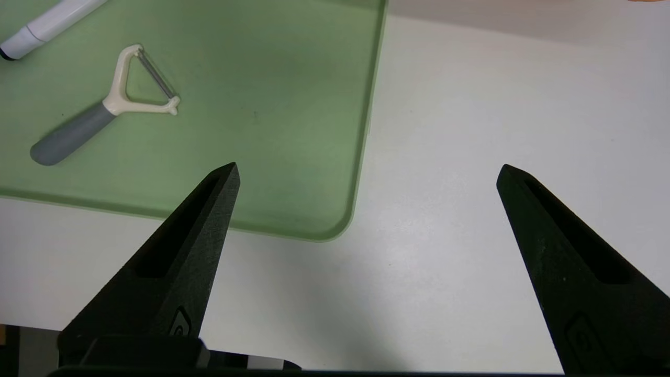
[request] How far is the surface at column 380, row 100 from where the picture was taken? Tell me briefly.
[reply] Roughly 33.2 centimeters.
[request] Find the distance between the surface at column 324, row 313 and the camera. Tell me briefly.
[reply] Maybe 36.3 centimeters.
[request] How far are the surface at column 196, row 148 and the surface at column 297, row 148 from each other? Answer in a sentence.
[reply] I'd say 9.8 centimeters.
